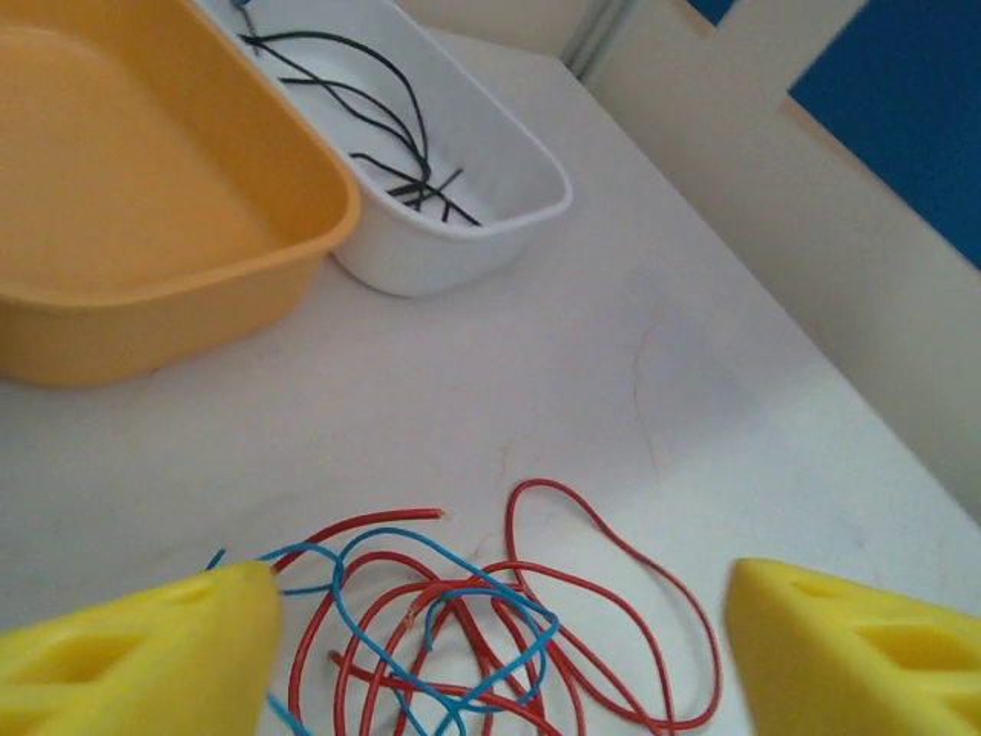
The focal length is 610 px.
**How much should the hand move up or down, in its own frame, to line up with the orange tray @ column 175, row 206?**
I'd say 0.015 m up.

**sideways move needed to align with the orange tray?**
0.160 m to the left, approximately.

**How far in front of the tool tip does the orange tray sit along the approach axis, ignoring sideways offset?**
0.232 m more.

